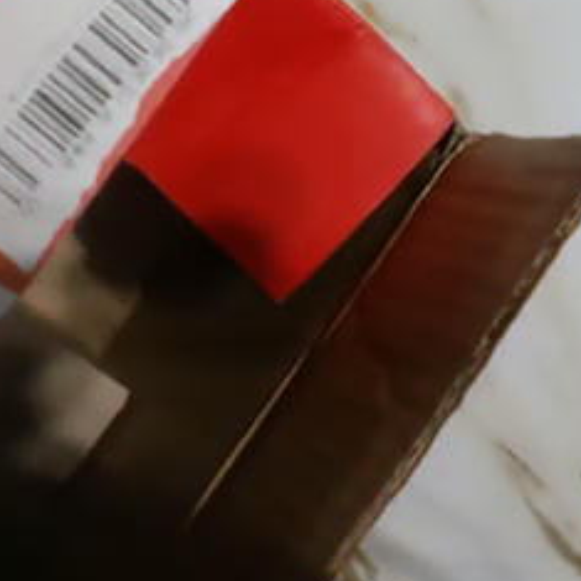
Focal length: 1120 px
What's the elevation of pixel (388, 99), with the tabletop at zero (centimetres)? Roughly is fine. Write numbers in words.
Fourteen centimetres
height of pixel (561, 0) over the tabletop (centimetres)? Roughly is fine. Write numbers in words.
Zero centimetres
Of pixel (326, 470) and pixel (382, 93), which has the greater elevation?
Pixel (326, 470)
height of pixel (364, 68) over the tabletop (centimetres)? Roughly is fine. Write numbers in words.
Fourteen centimetres
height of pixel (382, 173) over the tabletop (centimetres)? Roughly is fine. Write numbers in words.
Fourteen centimetres
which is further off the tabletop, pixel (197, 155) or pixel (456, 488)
Pixel (197, 155)
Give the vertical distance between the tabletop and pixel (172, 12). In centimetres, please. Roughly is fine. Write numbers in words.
Sixteen centimetres
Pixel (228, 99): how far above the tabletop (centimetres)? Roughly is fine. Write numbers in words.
Thirteen centimetres
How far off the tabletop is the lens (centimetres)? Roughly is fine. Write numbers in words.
Thirty-eight centimetres
